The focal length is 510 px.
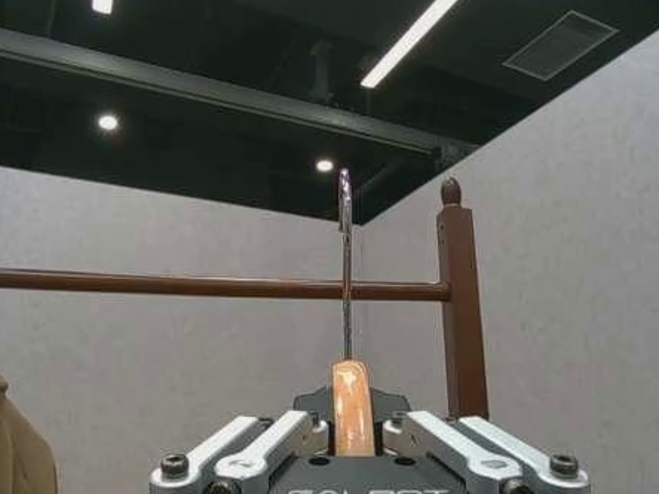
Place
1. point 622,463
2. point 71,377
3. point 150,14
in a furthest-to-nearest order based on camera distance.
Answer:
point 150,14 → point 71,377 → point 622,463

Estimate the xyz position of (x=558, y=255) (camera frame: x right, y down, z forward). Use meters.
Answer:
(0.539, 0.021, 1.209)

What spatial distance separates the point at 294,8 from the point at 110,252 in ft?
7.824

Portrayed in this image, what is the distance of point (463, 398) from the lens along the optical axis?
0.632 m

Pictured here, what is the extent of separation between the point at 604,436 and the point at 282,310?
1.315 meters

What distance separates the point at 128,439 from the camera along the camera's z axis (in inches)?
70.21

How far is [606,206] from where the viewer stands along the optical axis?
1.125 metres

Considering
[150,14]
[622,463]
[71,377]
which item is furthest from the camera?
[150,14]

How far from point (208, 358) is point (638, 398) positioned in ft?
4.743

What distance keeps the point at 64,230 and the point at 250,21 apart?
7.805ft

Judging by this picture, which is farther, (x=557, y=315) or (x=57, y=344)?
(x=57, y=344)

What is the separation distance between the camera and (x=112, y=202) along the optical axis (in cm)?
198.9

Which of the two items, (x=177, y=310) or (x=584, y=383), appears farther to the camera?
(x=177, y=310)

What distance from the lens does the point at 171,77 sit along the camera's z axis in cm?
342.4

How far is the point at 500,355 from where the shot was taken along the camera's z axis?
1.313 metres

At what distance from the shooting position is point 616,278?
3.568 ft

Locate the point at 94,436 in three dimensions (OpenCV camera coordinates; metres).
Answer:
(-0.802, 0.650, 1.741)

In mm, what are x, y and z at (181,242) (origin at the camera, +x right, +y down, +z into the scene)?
(-591, -18, 2070)

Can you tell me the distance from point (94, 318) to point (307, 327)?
816 mm

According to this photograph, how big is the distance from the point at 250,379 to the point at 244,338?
159 mm

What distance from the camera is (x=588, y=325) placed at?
112.6 centimetres

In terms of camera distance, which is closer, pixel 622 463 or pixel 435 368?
pixel 622 463

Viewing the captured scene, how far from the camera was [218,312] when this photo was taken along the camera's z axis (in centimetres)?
203.9
